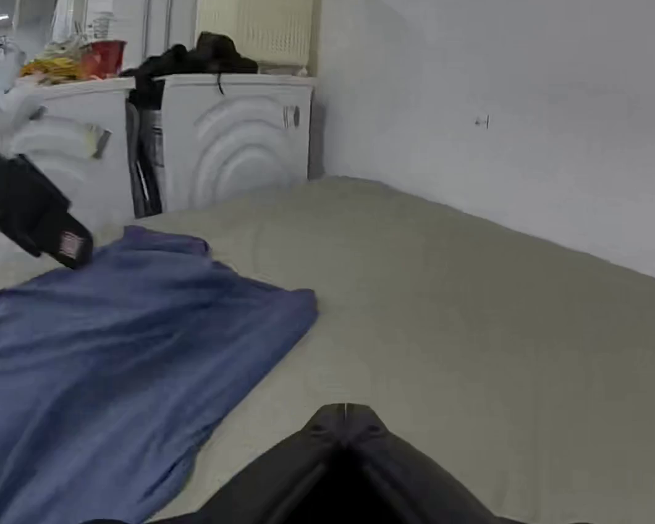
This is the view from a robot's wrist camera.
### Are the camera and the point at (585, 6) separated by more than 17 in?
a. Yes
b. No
a. Yes

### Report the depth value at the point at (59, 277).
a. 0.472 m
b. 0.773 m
a. 0.472 m

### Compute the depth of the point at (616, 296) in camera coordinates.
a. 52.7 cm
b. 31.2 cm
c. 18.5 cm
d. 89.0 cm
a. 52.7 cm

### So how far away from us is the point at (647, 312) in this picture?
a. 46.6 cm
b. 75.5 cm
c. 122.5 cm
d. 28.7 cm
a. 46.6 cm

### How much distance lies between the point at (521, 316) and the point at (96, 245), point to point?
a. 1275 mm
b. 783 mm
b. 783 mm

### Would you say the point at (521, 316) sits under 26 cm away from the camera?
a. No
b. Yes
a. No

